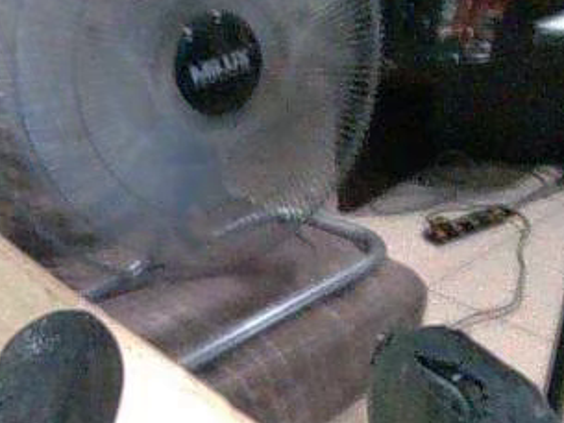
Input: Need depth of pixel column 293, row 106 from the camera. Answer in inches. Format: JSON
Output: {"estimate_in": 32}
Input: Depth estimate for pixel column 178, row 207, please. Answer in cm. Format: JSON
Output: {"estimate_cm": 79}
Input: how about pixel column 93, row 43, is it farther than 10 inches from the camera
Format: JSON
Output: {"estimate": true}
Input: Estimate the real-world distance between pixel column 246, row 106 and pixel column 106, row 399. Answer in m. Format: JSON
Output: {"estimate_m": 0.68}
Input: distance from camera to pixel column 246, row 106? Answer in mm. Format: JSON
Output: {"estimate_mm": 760}
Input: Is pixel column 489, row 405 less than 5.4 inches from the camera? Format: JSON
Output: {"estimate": true}
